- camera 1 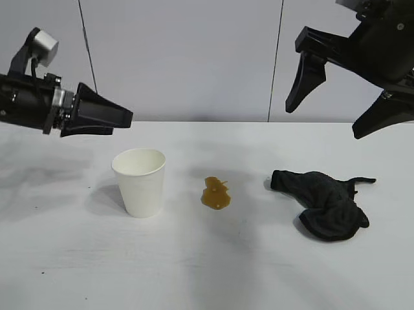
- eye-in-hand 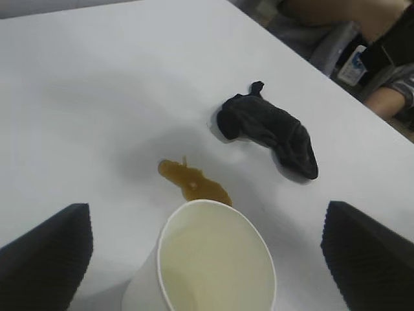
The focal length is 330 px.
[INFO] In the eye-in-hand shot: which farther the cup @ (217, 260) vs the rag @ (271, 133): rag
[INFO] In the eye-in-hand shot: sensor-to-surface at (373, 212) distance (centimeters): 43.7
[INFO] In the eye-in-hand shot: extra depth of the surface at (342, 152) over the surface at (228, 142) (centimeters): 11.8
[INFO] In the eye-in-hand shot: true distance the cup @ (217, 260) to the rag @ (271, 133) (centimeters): 20.1
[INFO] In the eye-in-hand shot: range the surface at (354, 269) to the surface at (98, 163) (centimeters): 22.4
